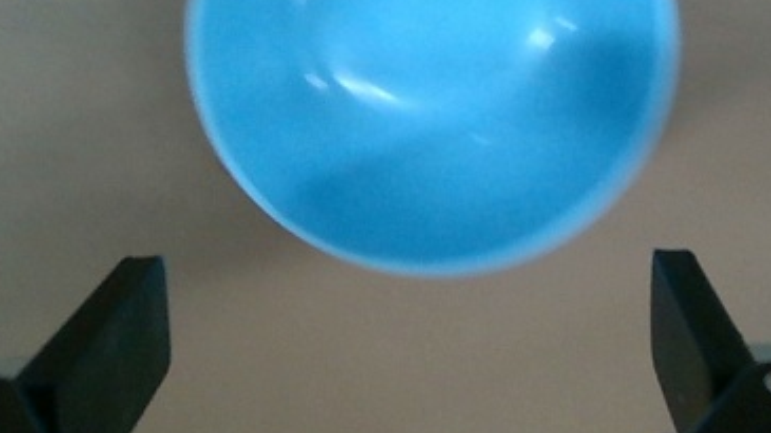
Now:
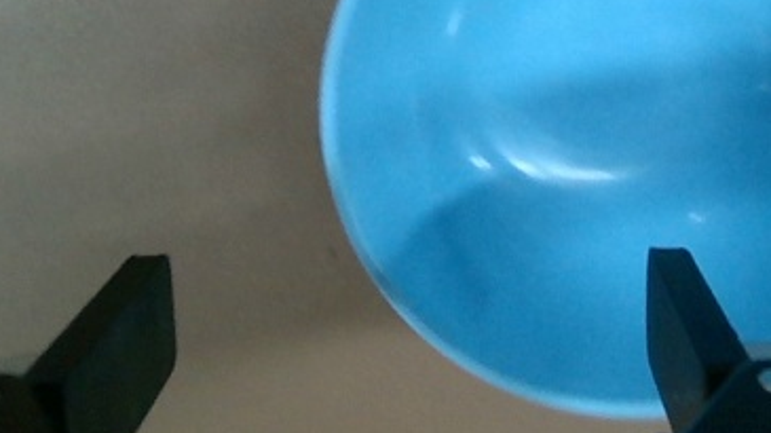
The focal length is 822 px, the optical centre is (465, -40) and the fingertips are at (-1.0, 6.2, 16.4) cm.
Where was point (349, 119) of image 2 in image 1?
[217, 70]
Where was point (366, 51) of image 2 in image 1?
[228, 12]
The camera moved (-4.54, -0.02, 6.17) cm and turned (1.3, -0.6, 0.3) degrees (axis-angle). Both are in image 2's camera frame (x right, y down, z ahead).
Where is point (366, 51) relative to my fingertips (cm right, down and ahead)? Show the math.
Same point in image 1: (228, 12)
Lens distortion: small
With the camera's turn undone = (228, 12) rotated by (-1.3, 0.6, -0.3) degrees = (237, 32)
Disparity in x = 237 − 366 = -129 px
Pixels from centre = 237 − 465 = -228 px
Depth = (focal length × move right − pixels from centre × move ahead) / disparity = (822 × (-4.54) − (-228) × 6.17) / (-129) = (-3731.88 − (-1406.76)) / (-129) = -2325.12 / (-129) = 18.0 cm
Right of the camera = (x − centre x) × depth / focal length = (366 − 465) × 18.0 / 822 = -2.2 cm
Down from the camera = (y − centre y) × depth / focal length = (51 − (-40)) × 18.0 / 822 = 2.0 cm
From the fingertips = (right, down, depth) − fingertips = (-2.2, 2.0, 18.0) − (-1.0, 6.2, 16.4) = (-1.2, -4.2, 1.6) cm
Would closing now pinch that exact spot? no
